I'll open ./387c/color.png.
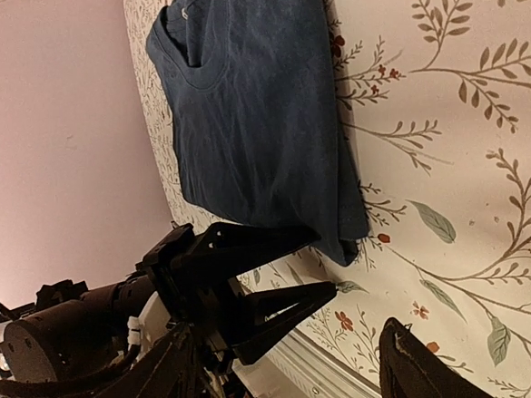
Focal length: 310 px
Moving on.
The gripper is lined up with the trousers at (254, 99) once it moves 1.7 cm left and 5.4 cm up.
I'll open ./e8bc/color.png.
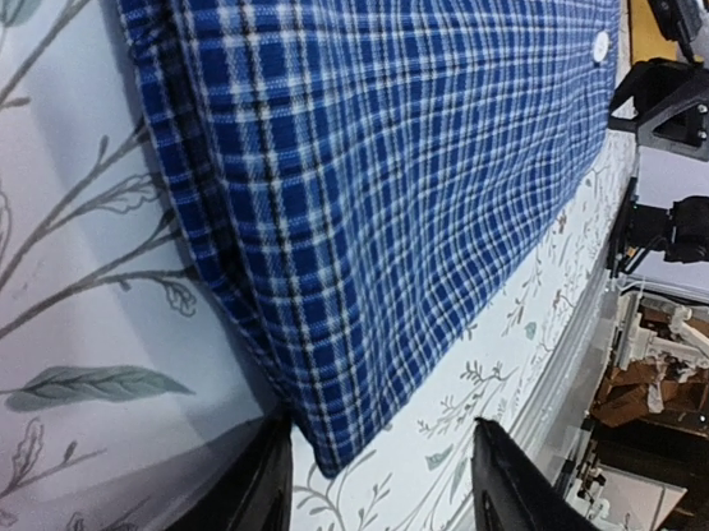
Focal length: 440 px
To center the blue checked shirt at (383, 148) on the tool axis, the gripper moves 0.0 cm right and 6.4 cm up.
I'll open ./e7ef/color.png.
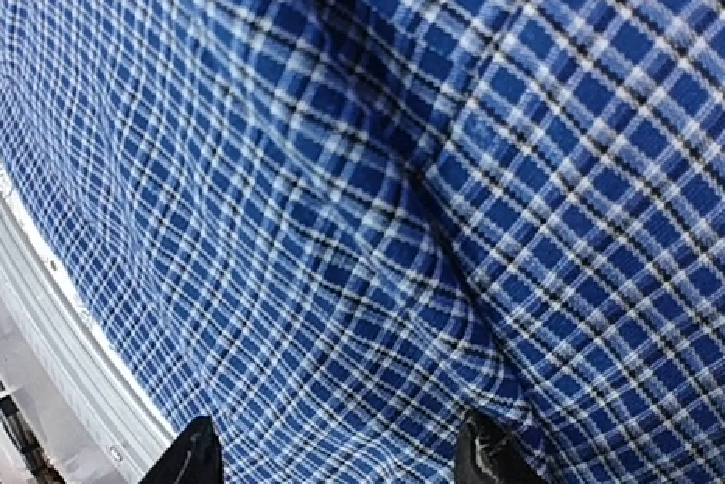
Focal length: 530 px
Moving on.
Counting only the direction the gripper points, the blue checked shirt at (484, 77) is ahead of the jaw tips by 0.7 cm.
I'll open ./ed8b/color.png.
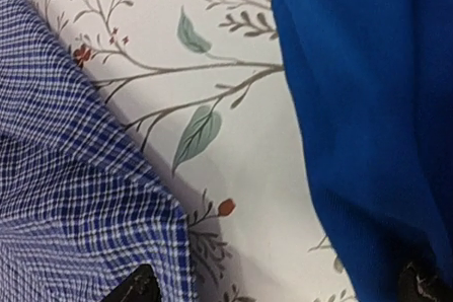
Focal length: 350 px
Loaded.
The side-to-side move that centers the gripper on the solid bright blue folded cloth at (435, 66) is 5.3 cm right.
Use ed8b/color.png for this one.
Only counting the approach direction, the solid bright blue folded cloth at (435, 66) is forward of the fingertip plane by 4.0 cm.
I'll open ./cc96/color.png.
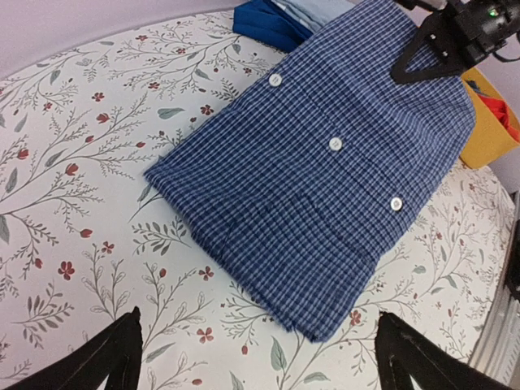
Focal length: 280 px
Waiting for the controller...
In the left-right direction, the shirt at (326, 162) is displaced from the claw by 6.1 cm right.
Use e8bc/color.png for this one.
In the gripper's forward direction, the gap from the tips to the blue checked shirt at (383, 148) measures 1.6 cm.
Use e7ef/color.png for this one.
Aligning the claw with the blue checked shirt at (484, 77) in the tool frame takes 2.0 cm right and 6.8 cm up.
